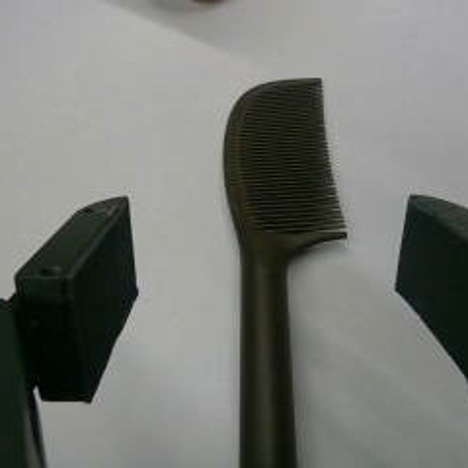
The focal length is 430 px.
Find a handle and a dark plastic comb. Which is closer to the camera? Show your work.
Handle: pixel (268, 412), depth ≈ 14.3 cm
Dark plastic comb: pixel (285, 209), depth ≈ 18.8 cm
Compare the depths: 14.3 < 18.8
Closer to the camera: handle
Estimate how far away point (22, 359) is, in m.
0.062
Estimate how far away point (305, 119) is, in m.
0.220
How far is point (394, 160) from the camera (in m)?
0.197
